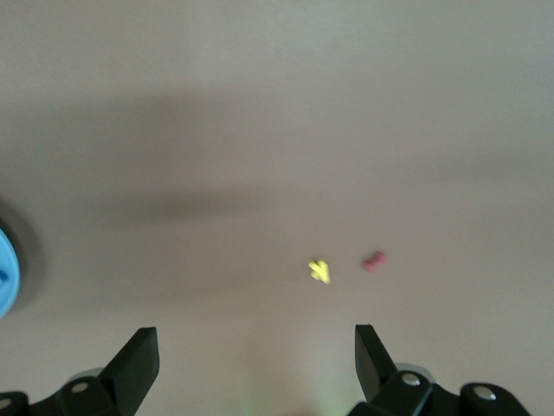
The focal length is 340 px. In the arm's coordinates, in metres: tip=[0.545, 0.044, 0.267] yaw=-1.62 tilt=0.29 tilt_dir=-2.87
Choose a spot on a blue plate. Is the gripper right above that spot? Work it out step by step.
Blue plate: at (9, 257)
Where the gripper would land: (246, 175)
Error right in the picture: about -0.294 m
Error up in the picture: about -0.087 m
Picture right, in the arm's axes = (cos(yaw), sin(yaw)) = (cos(-1.62), sin(-1.62)) = (-0.049, -0.999)
Picture up, in the arm's axes = (-sin(yaw), cos(yaw)) = (0.999, -0.049)
Move = error right * picture right + error up * picture up = -0.294 * (-0.049, -0.999) + (-0.087) * (0.999, -0.049) = (-0.073, 0.298) m
Goal = tip + move = (0.545, 0.044) + (-0.073, 0.298) = (0.472, 0.342) m
Length of the move = sqrt((-0.073)^2 + 0.298^2) = 0.307 m
Lined up (within 0.02 m)? 0.307 >= 0.02, so no
